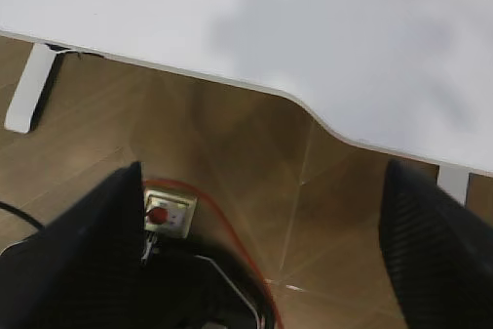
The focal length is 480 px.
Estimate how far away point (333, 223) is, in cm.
113.4
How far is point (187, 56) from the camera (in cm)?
36.1
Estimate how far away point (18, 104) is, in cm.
125.3
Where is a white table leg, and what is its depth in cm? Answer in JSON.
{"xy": [41, 61], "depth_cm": 127.5}
